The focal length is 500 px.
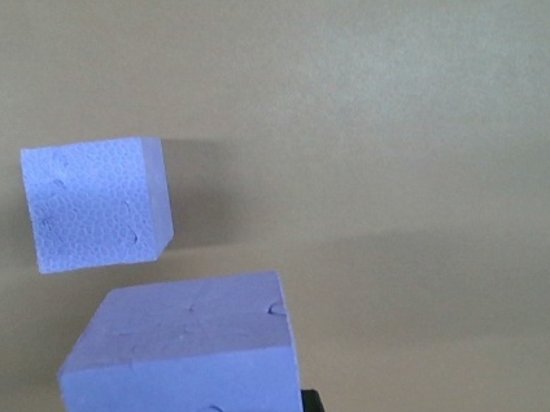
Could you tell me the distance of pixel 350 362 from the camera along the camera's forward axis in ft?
1.05

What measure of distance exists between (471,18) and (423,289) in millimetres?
162

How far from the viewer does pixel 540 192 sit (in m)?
0.32

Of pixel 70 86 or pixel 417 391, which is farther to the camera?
pixel 417 391

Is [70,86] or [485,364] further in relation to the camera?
[485,364]

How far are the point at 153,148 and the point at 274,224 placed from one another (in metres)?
0.09

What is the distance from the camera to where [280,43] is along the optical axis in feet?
0.96

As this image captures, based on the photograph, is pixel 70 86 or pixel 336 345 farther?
pixel 336 345

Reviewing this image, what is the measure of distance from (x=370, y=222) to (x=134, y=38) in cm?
17.6

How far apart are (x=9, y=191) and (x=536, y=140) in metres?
0.32

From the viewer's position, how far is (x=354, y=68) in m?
0.30

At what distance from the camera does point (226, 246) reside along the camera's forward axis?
305 mm

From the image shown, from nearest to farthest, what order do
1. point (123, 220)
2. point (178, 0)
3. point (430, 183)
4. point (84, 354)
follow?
point (84, 354), point (123, 220), point (178, 0), point (430, 183)

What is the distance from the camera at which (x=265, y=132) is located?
0.30m

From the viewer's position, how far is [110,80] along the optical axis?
288 mm

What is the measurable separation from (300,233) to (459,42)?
0.474 feet

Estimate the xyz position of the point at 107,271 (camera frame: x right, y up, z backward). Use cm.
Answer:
(-10.4, -4.0, -30.1)

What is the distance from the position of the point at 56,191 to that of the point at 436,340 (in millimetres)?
243

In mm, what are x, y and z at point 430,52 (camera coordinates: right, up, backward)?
(89, 89, -301)

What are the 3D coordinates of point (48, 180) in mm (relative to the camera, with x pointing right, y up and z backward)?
(-108, 12, -233)

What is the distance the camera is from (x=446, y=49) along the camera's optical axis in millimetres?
302

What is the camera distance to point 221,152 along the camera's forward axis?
0.977ft

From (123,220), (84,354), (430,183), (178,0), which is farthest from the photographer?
(430,183)
